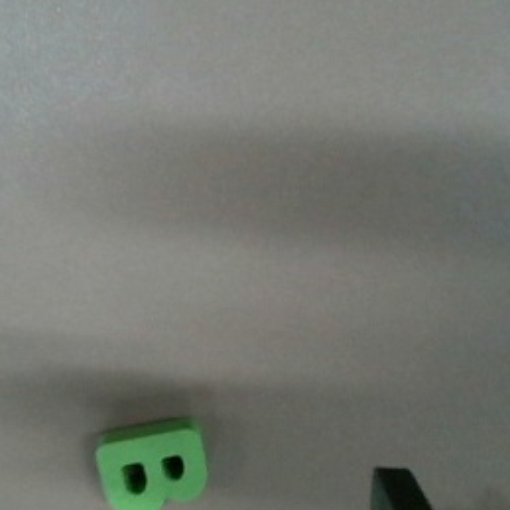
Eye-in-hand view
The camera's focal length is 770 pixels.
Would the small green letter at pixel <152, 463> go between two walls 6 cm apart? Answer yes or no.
yes
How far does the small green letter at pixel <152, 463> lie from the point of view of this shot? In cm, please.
23
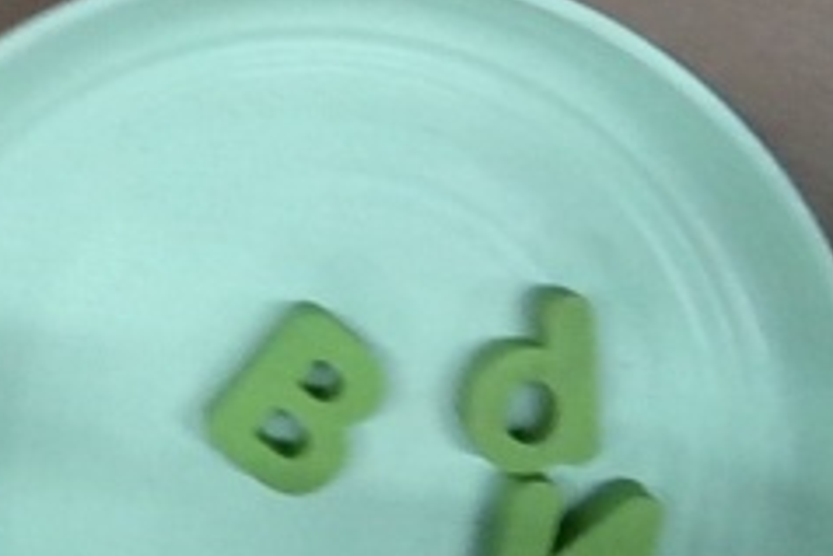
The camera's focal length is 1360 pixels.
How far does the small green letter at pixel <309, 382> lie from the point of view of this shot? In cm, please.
24
